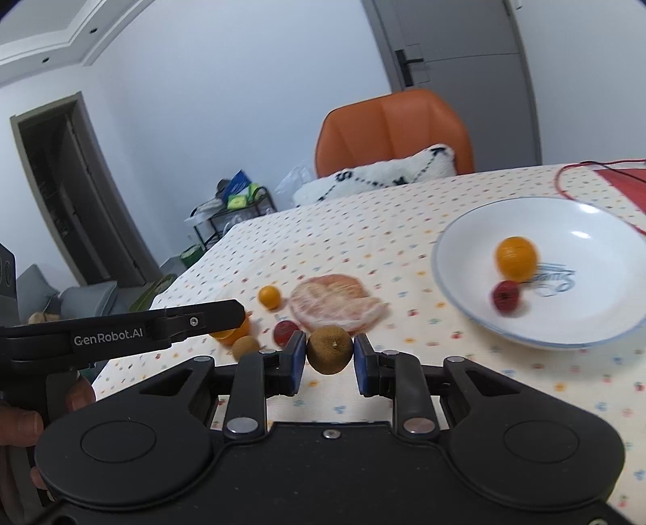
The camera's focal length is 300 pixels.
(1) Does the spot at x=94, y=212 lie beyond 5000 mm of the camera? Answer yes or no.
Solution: no
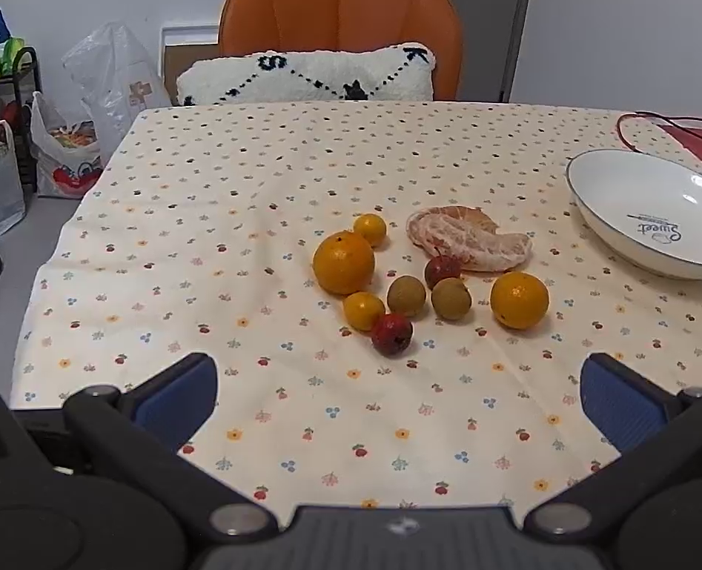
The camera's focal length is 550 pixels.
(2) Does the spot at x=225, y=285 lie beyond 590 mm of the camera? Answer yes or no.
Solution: no
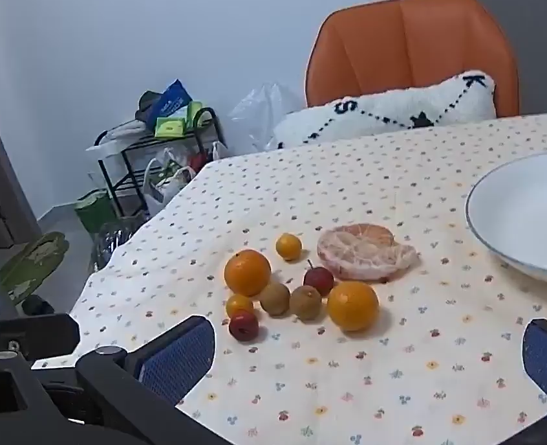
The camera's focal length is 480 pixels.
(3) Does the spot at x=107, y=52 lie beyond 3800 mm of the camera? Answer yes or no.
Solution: no
